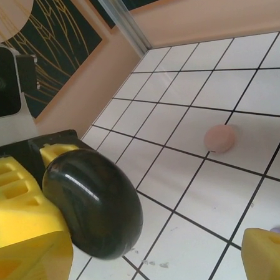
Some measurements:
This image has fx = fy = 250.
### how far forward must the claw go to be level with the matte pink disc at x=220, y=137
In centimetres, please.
29.2 centimetres along the approach axis.

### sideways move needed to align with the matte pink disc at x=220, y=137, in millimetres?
About 106 millimetres right, I think.

